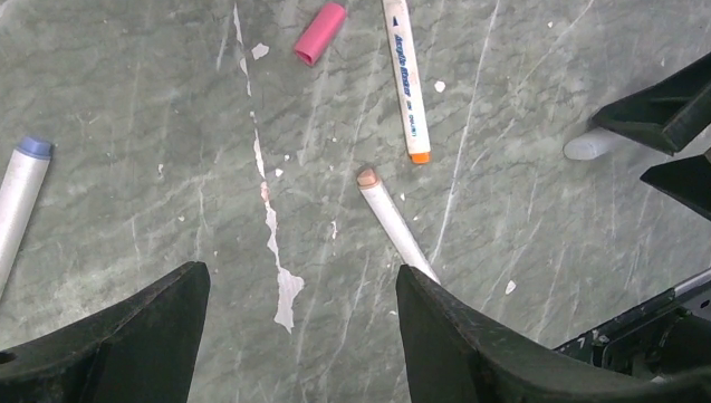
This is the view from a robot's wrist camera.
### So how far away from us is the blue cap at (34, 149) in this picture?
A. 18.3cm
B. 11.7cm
A

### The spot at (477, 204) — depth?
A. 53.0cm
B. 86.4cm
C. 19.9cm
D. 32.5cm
D

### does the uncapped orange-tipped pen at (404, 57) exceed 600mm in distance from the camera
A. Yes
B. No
B

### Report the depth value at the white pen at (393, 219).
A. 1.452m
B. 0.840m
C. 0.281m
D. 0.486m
C

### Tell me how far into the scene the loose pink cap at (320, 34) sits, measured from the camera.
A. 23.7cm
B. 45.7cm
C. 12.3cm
A

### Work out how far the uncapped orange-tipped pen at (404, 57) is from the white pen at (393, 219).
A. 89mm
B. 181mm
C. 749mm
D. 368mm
A

